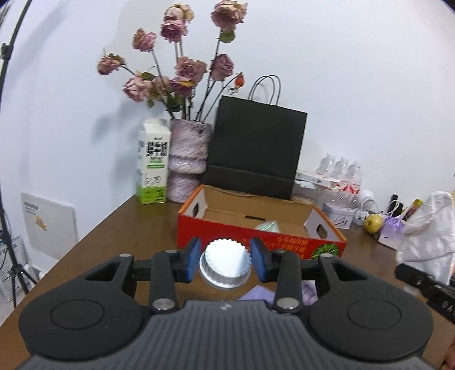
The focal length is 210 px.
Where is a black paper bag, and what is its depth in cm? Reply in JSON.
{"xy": [255, 147], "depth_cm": 57.5}
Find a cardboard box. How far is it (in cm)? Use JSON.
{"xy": [213, 213], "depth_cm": 57.3}
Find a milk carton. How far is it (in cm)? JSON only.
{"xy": [153, 140], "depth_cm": 51.9}
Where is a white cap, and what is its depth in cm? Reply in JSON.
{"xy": [225, 263], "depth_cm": 13.7}
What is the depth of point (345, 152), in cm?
68.3
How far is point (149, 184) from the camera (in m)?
0.546
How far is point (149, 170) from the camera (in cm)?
53.6
